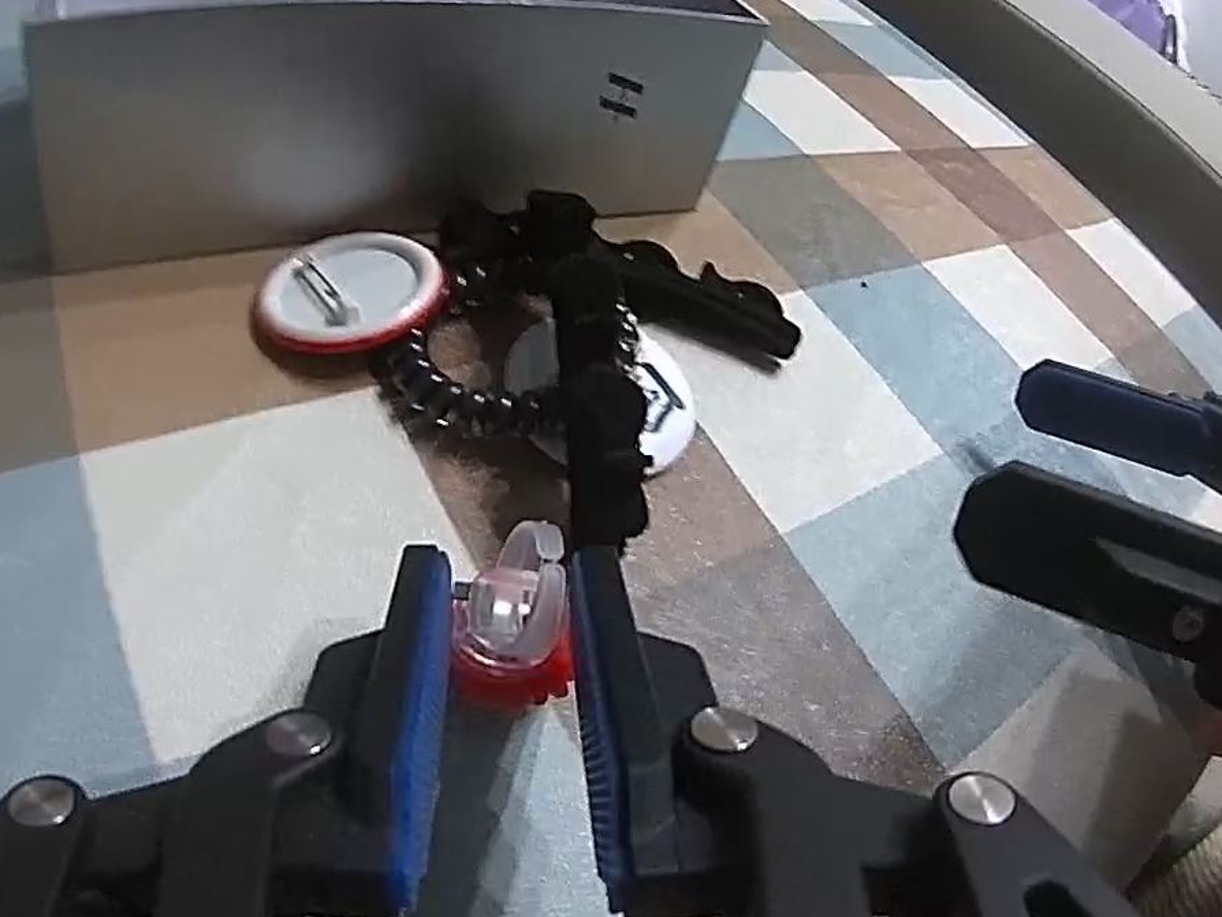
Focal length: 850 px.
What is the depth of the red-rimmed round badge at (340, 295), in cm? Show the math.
Physical size: about 4.3 cm
Edges: (252, 302), (448, 287)
Apparent size = sqrt((448 - 252)^2 + (302 - 287)^2) = 197 px
Depth = focal length * physical size / apparent size = 850 * 4.3 / 197 = 18.6 cm
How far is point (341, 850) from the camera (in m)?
0.067
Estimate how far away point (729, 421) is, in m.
0.188
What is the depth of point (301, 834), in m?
0.068
